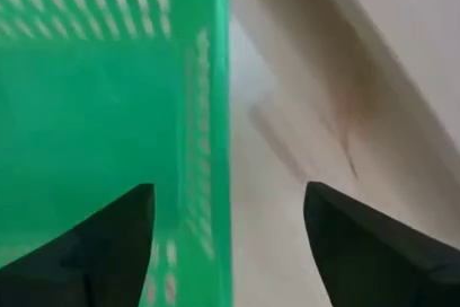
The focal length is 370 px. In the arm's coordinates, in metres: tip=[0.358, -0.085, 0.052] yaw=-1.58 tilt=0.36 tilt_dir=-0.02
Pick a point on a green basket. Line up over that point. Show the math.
Green basket: at (31, 77)
Where the gripper would land: (216, 176)
Gap right in the image ≈ -0.085 m
Gap up in the image ≈ 0.046 m
Image right, in the arm's axes = (cos(yaw), sin(yaw)) = (cos(-1.58), sin(-1.58)) = (-0.009, -1.000)
Image up, in the arm's axes = (-sin(yaw), cos(yaw)) = (1.000, -0.009)
Move = gap right * image right + gap up * image up = -0.085 * (-0.009, -1.000) + 0.046 * (1.000, -0.009) = (0.047, 0.085) m
Goal = tip + move = (0.358, -0.085) + (0.047, 0.085) = (0.405, 0.000) m
Length of the move = sqrt(0.047^2 + 0.085^2) = 0.097 m
Already lined up (within 0.02 m)? 0.097 >= 0.02, so no
